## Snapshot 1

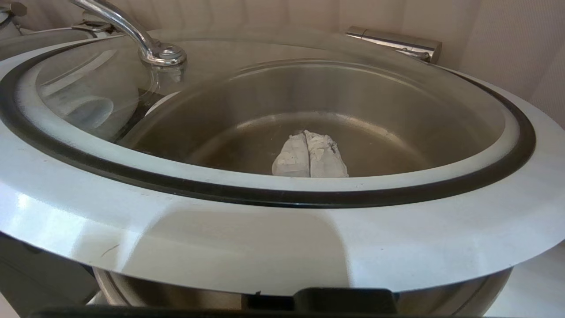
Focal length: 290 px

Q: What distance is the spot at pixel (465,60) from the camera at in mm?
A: 311 millimeters
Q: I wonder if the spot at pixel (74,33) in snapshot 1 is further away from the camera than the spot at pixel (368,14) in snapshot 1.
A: yes
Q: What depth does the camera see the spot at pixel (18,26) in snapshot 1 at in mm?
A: 720 millimeters
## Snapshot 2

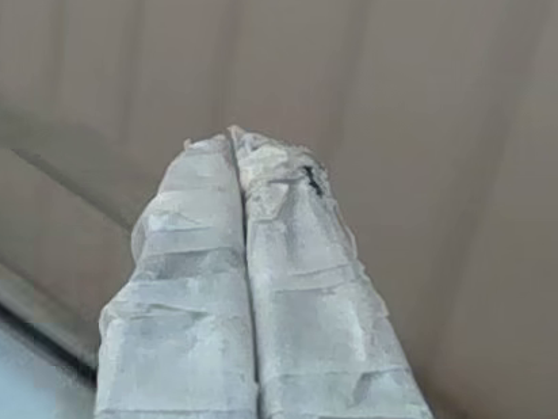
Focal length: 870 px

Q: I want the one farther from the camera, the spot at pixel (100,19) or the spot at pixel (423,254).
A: the spot at pixel (100,19)
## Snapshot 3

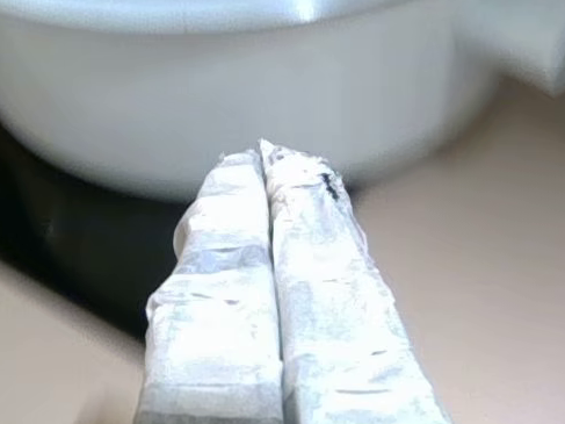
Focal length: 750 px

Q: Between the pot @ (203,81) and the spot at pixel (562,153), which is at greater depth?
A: the spot at pixel (562,153)
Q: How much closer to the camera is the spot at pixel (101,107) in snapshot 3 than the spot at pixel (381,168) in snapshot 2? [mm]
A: 78 millimeters
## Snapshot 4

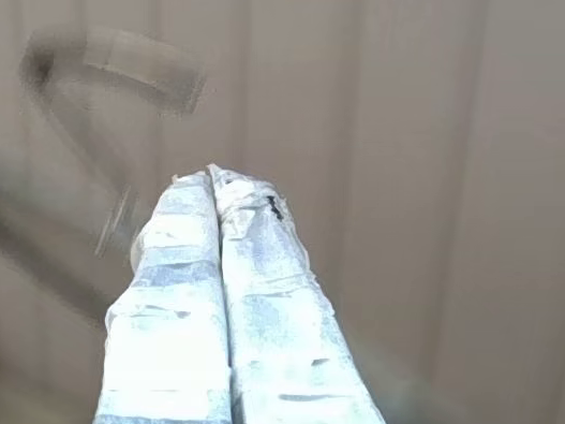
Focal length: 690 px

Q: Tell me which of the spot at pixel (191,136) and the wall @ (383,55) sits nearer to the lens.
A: the wall @ (383,55)
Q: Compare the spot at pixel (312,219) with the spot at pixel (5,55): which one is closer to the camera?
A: the spot at pixel (312,219)
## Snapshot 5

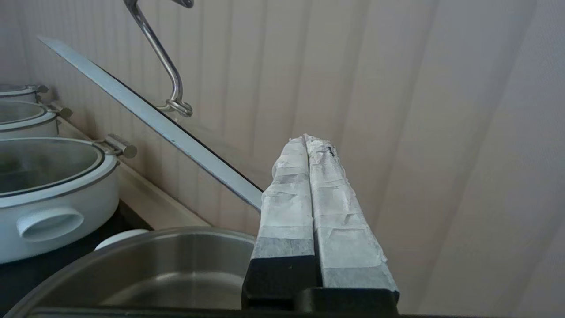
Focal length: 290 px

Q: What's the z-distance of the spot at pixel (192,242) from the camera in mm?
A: 410 millimeters
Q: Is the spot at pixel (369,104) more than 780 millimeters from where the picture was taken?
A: no
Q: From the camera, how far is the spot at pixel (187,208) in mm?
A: 638 millimeters
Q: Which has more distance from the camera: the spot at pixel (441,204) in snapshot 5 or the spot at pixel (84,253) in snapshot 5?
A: the spot at pixel (84,253) in snapshot 5
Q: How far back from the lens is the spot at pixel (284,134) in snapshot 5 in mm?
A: 415 millimeters
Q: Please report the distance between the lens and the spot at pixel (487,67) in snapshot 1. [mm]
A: 303 millimeters
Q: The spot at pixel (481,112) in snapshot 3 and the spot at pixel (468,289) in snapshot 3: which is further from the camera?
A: the spot at pixel (481,112) in snapshot 3
